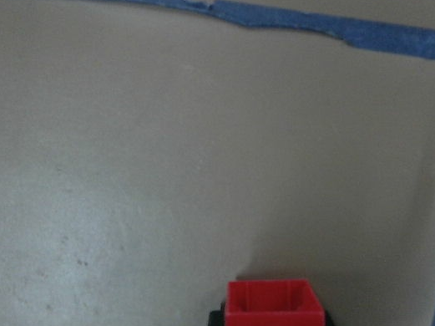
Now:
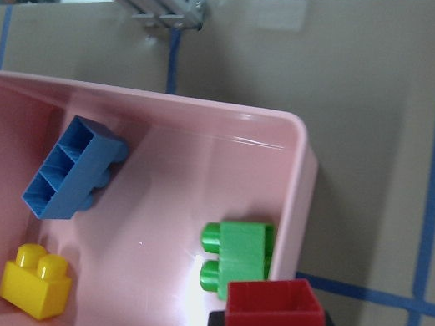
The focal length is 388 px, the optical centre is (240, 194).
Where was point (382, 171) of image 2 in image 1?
out of view
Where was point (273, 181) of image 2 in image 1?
out of view
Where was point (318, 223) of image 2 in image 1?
out of view
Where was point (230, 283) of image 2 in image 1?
moved
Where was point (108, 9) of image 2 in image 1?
out of view
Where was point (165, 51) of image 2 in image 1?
out of view
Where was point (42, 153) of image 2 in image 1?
out of view
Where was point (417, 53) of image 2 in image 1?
out of view
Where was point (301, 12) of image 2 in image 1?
out of view
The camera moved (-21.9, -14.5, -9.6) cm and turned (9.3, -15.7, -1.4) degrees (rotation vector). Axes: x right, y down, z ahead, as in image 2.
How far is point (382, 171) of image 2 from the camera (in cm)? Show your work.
Same point in image 1: out of view, so can't triangulate
Depth ≈ 30.4 cm
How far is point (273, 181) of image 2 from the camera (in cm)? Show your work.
Same point in image 1: out of view, so can't triangulate
Depth ≈ 33.4 cm
